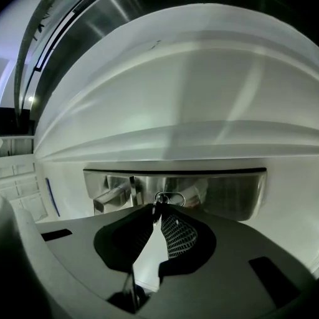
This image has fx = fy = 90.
Q: I'd like the distance from the camera to the handle @ 112,198.
A: Its depth is about 12.4 cm.
Q: The plate @ 226,195 closer than 20 cm to the lens? Return a boolean.
A: True
Q: The spot at pixel 169,85 or the spot at pixel 183,206: which one is farther away from the camera?
A: It's the spot at pixel 183,206.
Q: Taking 6 cm as the threshold, is the spot at pixel 221,162 beyond it from the camera? Return a boolean.
A: True
Q: Is the spot at pixel 75,178 at less than 10 cm from the camera? Return a boolean.
A: False
Q: Estimate, in the real 3D scene, the distance from the handle @ 112,198 to the plate @ 226,195.
A: Around 15.6 cm, point to point.
